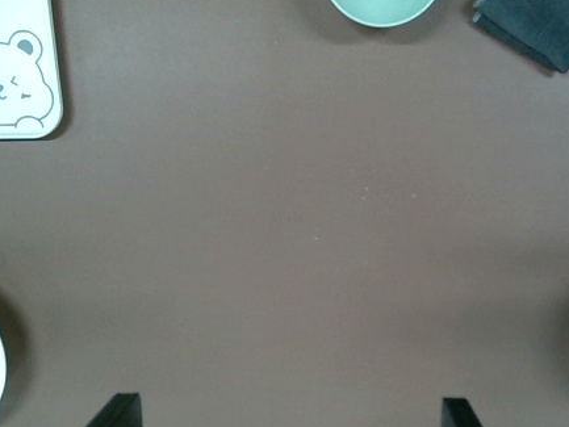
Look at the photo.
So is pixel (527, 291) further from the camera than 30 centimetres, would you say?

Yes

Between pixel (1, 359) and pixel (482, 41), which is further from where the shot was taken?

Pixel (1, 359)

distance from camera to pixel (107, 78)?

55.7 centimetres

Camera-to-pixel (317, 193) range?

55.6 centimetres

